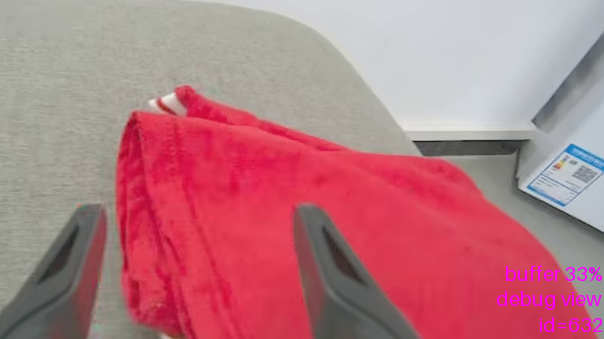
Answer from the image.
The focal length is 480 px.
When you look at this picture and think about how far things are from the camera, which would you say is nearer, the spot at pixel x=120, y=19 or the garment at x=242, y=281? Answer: the garment at x=242, y=281
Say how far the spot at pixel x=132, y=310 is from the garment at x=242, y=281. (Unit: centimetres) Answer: 3.8 cm
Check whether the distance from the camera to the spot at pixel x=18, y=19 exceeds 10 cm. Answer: yes
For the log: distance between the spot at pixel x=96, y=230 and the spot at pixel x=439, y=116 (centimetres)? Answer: 80.6 cm
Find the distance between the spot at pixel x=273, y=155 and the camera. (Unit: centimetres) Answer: 20.9 cm
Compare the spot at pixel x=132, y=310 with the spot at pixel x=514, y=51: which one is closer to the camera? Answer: the spot at pixel x=132, y=310
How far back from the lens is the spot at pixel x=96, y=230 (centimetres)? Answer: 9.3 cm
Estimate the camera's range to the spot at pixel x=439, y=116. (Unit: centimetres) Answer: 85.0 cm
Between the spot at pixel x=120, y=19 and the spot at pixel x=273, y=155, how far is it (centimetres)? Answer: 20.5 cm
